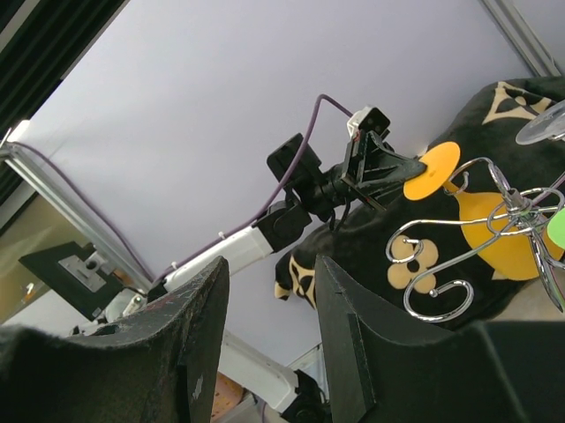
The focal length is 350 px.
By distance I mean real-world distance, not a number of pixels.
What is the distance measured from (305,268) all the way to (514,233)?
52.0 centimetres

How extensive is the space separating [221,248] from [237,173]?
0.328 meters

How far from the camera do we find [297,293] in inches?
31.07

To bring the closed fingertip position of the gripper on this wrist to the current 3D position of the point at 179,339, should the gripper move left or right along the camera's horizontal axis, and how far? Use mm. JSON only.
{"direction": "left", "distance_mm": 18}

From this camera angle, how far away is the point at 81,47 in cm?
261.5

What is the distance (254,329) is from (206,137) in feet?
1.725

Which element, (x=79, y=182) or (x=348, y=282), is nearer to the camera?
(x=348, y=282)

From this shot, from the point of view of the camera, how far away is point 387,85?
75.0 cm

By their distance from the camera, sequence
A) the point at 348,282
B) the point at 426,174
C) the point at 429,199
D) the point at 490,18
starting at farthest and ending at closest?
the point at 490,18 → the point at 429,199 → the point at 426,174 → the point at 348,282

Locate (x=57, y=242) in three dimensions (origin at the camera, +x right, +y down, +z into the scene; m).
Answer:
(-2.327, 0.295, 3.548)

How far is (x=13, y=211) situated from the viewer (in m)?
3.474

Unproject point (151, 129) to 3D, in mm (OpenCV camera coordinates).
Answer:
(-309, -201, 812)

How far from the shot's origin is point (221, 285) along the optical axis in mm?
123

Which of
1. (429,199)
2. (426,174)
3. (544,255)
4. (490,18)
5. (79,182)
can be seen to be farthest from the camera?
(79,182)

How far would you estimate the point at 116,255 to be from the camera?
2.876 feet

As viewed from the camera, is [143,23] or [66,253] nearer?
[143,23]

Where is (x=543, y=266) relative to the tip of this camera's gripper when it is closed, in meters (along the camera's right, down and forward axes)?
(0.211, 0.021, 0.123)

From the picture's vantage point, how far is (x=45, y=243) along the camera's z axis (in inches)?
139.88

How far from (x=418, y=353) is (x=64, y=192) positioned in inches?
39.22

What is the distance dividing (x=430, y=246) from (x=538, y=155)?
0.740 feet

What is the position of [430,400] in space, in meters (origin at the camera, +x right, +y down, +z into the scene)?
(0.021, 0.026, 0.048)

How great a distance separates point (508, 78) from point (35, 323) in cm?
391.9

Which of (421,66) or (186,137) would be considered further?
(186,137)

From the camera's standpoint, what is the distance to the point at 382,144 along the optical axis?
48.8 centimetres

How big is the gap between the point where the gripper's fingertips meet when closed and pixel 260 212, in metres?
0.398

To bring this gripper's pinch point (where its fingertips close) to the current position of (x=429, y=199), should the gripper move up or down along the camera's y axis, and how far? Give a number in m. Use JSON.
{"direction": "up", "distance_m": 0.047}

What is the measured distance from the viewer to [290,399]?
0.597m
